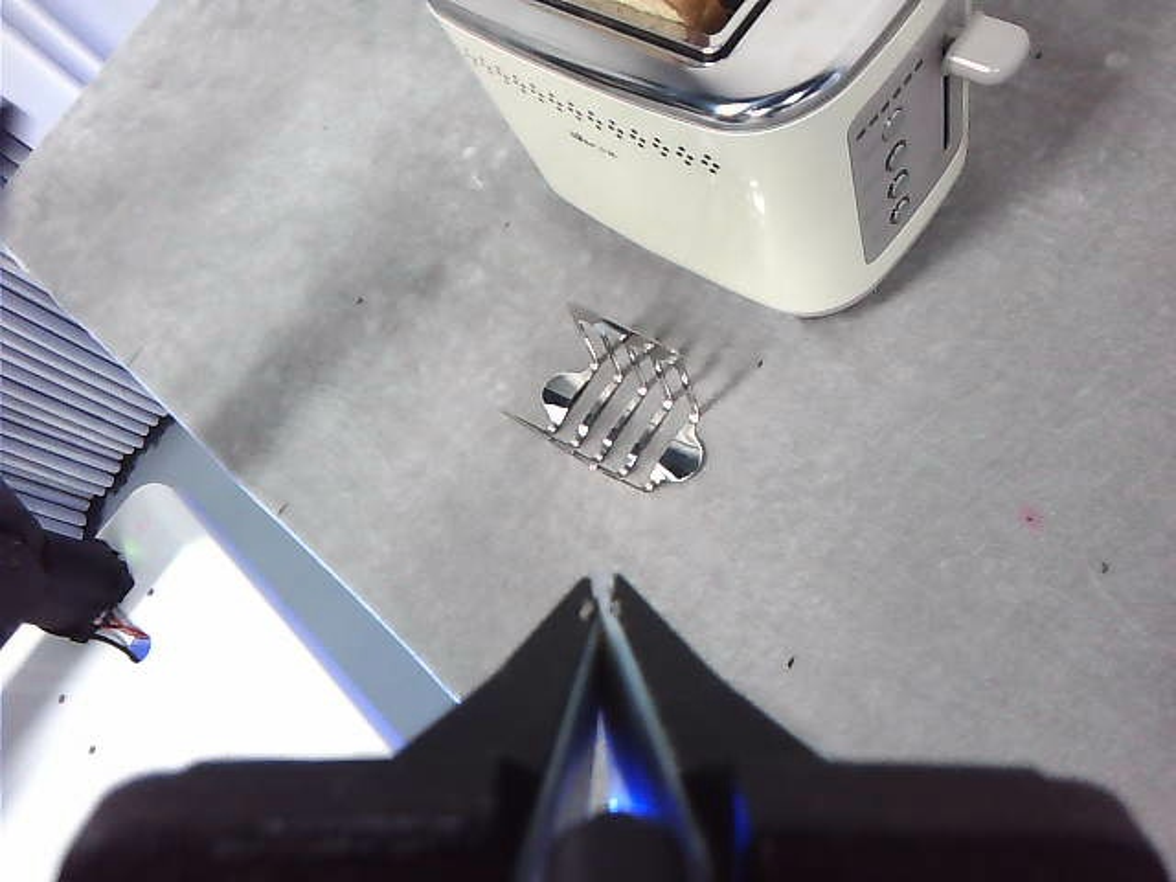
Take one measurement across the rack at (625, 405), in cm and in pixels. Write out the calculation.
True size ≈ 8.6 cm
Edges: (591, 467), (664, 344)
Size in the image = √((664 - 591)² + (467 - 344)²) = 143 px
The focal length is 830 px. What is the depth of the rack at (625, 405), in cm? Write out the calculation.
Depth = focal length · true size / size in the image = 830 · 8.6 / 143 = 49.9 cm
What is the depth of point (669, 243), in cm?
46.7
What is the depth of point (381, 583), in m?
0.51
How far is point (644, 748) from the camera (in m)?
0.09
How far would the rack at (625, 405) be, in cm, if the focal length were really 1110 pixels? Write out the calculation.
Depth = focal length · true size / size in the image = 1110 · 8.6 / 143 = 66.8 cm
